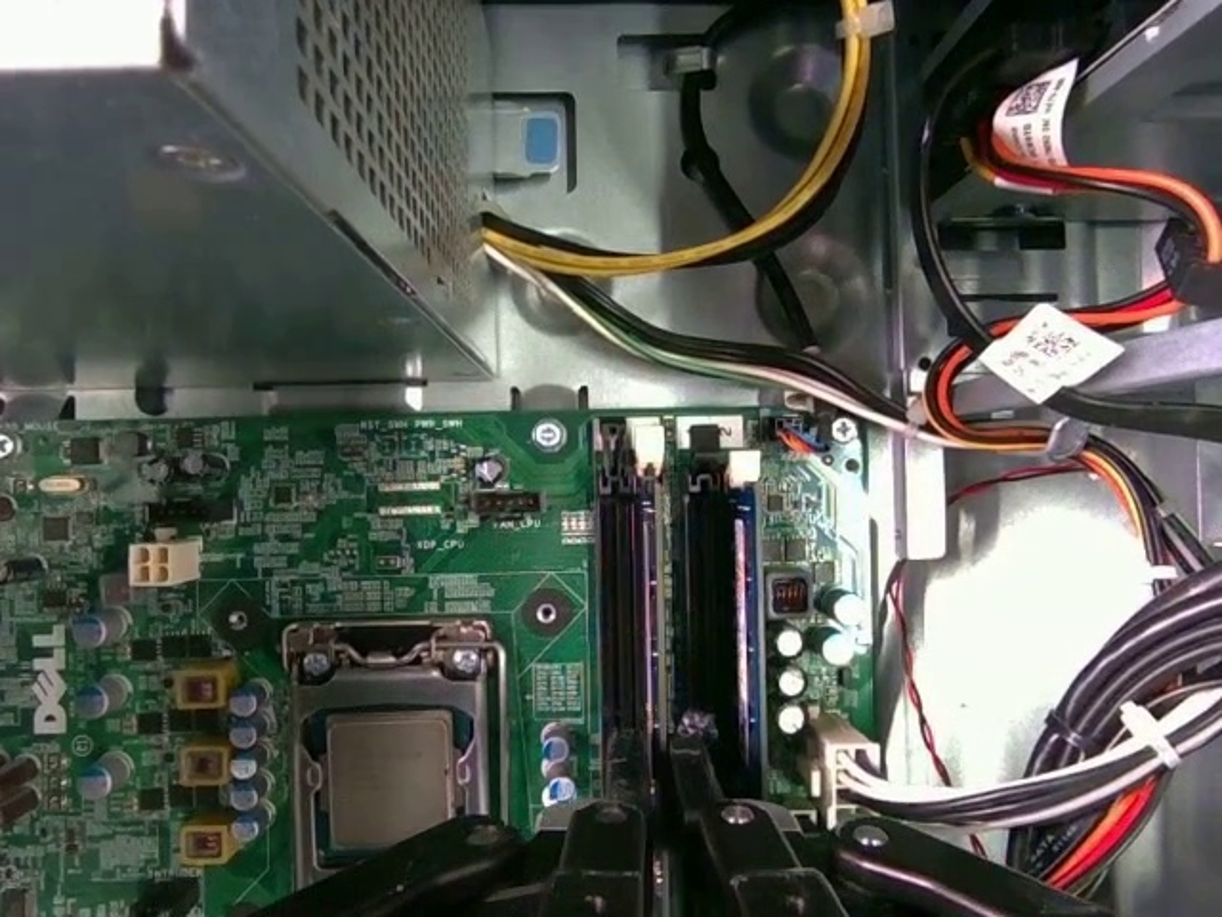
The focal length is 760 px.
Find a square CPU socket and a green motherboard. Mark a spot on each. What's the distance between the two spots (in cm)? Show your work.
Square CPU socket: pixel (388, 759), depth ≈ 17.9 cm
Green motherboard: pixel (298, 640), depth ≈ 18.1 cm
Offset across the image ≈ 3.5 cm
Depth offset = 18.1 - 17.9 = 0.2 cm
Total distance = sqrt(offset across the image^2 + depth offset^2) = sqrt(3.5^2 + 0.2^2) = 3.5 cm
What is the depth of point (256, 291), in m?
0.099
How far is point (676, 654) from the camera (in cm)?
17.2
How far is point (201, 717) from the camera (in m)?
0.183
